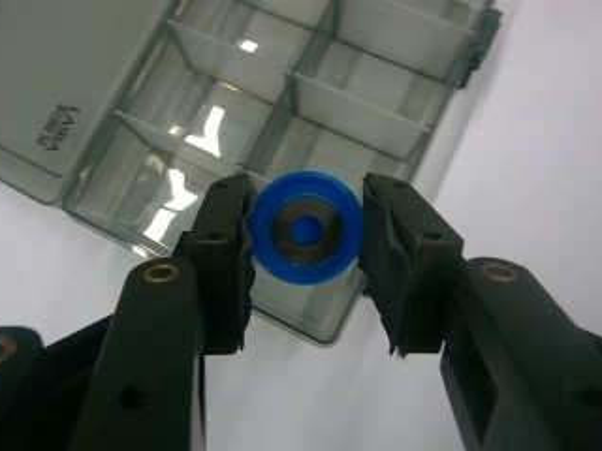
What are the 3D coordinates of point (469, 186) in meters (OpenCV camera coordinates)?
(0.086, -0.020, 0.212)

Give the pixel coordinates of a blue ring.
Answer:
[303, 228]

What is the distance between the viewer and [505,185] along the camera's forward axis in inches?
8.35

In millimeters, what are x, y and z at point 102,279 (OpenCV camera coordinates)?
(-104, 28, 208)

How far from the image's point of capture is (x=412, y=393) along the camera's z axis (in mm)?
199

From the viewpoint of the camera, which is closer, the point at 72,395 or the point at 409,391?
the point at 72,395

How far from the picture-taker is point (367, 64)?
0.222 m

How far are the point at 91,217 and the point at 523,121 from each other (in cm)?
21.9

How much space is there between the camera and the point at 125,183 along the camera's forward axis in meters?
0.213

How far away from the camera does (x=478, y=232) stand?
209 mm

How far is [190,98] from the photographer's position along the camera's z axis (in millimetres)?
221

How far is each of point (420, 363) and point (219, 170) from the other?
13.5 centimetres

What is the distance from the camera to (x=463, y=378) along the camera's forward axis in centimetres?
6.9

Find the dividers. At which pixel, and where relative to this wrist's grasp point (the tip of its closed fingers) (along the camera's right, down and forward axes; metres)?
[333,100], offset (0.015, -0.052, 0.077)

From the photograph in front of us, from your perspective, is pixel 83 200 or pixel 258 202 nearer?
pixel 258 202

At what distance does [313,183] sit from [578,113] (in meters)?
0.191

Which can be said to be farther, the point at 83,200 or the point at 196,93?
the point at 196,93

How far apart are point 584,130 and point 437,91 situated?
77 millimetres

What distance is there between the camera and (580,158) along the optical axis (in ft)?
0.700
